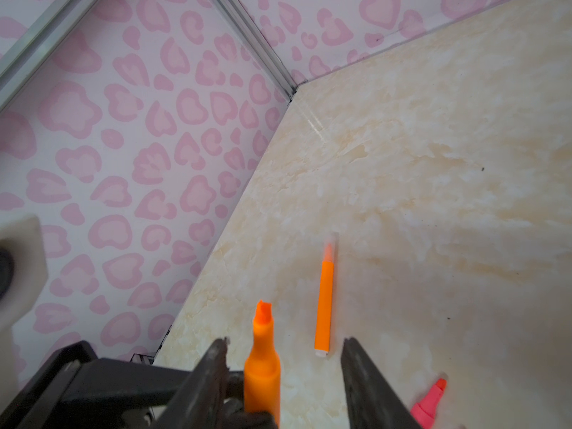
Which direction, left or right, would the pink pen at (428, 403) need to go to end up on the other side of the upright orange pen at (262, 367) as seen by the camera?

left

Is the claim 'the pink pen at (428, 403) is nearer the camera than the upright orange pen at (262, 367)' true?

no

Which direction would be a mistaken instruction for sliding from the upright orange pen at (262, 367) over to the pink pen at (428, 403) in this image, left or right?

left

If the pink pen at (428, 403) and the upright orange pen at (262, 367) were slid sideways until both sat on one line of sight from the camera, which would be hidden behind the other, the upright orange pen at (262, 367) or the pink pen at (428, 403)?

the pink pen

